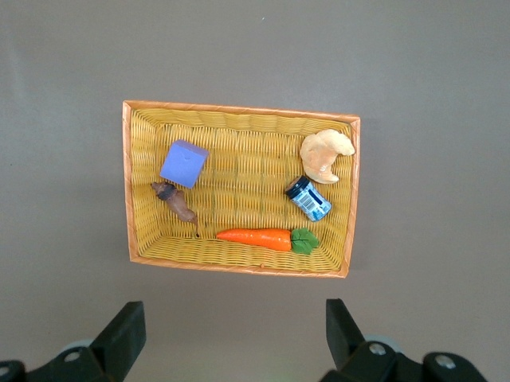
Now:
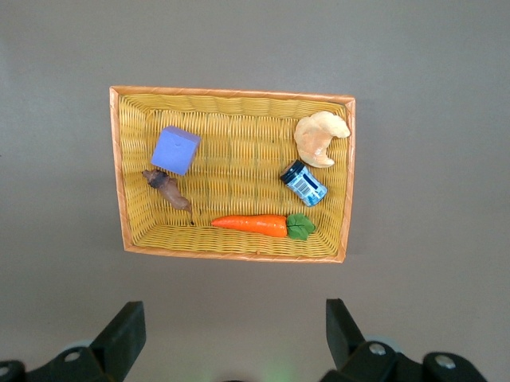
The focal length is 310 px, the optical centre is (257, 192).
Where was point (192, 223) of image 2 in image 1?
[197, 235]
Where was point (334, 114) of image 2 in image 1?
[339, 132]
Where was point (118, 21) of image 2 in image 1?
[132, 38]
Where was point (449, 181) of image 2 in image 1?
[450, 199]
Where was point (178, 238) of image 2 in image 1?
[183, 250]
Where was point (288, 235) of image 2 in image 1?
[292, 250]
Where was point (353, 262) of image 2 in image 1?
[356, 277]
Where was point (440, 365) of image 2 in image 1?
on the gripper
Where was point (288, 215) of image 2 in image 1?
[292, 229]
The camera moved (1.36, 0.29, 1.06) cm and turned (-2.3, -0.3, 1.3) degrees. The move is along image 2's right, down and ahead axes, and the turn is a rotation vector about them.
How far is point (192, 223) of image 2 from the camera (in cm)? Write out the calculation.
Same point in image 1: (197, 235)
Lens distortion: small
Without the rotation = (197, 235) rotated by (2.3, 0.3, -1.3) degrees = (200, 224)
Shift in x = 200 − 192 = 8 px, too small to triangulate
Estimated depth ≈ 58.8 cm
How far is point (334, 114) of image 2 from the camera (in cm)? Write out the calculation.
Same point in image 1: (339, 132)
Lens distortion: small
Without the rotation = (339, 132) rotated by (2.3, 0.3, -1.3) degrees = (340, 117)
Shift in x = 340 − 334 = 6 px, too small to triangulate
Estimated depth ≈ 50.6 cm
